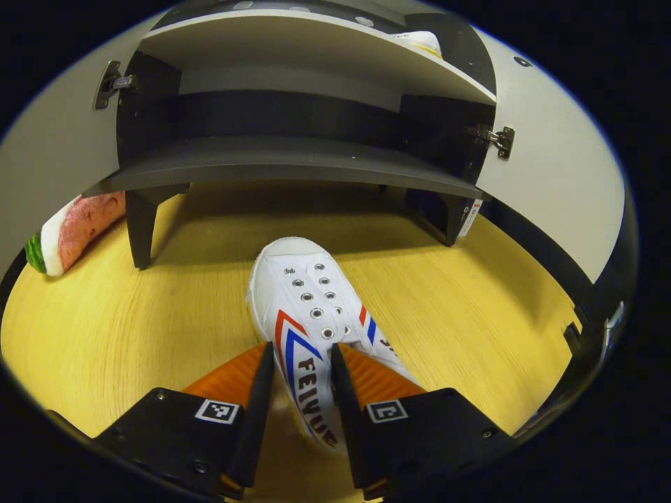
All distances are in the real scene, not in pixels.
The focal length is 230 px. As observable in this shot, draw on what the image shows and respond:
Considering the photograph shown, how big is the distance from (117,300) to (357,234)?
12.56 inches

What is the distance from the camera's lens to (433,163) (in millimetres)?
376

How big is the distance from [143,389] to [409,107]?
656 millimetres

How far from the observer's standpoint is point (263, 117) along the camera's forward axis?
0.339 m

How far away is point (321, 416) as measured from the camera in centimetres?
8.8

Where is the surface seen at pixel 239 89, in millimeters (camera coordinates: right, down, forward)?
(-159, -344, 276)

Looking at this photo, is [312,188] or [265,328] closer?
[265,328]

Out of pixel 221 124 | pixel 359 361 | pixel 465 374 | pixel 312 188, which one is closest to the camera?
pixel 359 361

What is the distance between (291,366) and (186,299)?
12.5 cm

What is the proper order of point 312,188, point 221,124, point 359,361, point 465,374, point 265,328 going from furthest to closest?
point 312,188 > point 221,124 > point 465,374 > point 265,328 > point 359,361

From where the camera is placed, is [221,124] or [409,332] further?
[221,124]

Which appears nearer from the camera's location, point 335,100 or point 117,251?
point 117,251

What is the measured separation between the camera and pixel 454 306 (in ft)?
0.783

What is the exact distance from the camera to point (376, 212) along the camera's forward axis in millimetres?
408

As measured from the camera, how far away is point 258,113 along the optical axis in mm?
329

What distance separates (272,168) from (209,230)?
153 mm

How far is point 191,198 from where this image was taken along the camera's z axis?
319mm

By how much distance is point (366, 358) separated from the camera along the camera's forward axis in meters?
0.116

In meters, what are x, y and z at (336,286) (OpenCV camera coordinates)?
(0.001, 0.030, 0.169)

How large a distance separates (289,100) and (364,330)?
44.5 cm

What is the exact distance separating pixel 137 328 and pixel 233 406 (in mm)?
144

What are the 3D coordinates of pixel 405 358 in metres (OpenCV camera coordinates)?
(0.065, 0.105, 0.171)

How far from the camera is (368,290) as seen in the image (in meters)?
0.232
